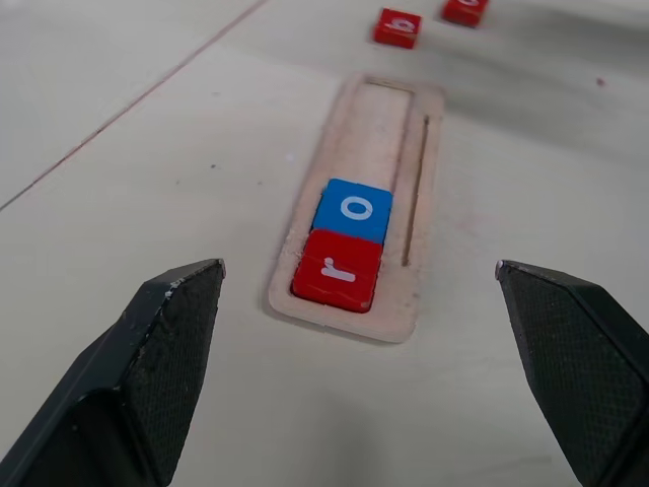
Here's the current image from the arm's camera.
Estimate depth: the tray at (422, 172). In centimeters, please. 19 cm
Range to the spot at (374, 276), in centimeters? 15 cm
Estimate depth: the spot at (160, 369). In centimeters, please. 7 cm
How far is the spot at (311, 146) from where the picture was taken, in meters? 0.20 m
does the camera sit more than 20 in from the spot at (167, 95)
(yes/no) No
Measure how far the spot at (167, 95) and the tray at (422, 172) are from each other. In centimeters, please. 14 cm
